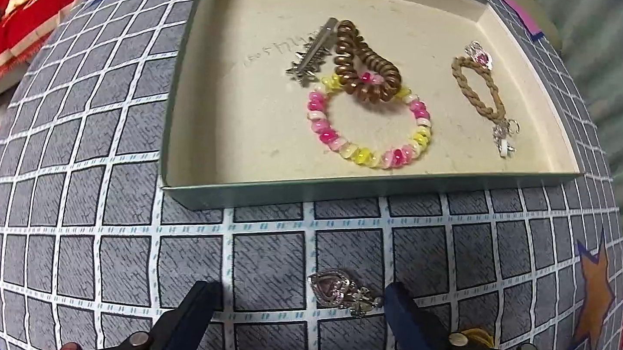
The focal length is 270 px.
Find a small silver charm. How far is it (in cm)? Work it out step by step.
Position in the image: (335, 290)
Edges: (334, 307), (352, 279)
Apparent size = sqrt((352 - 334)**2 + (307 - 279)**2) = 33 px
Real size ~ 1.6 cm
Distance from the camera = focal length * real size / apparent size = 270 * 1.6 / 33 = 13.1 cm
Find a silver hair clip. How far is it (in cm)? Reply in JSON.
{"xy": [316, 49], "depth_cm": 14.5}
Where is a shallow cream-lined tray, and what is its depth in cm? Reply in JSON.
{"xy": [238, 139], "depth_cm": 13.5}
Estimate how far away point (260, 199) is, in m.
0.119
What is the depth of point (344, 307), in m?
0.121
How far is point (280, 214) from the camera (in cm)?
13.0
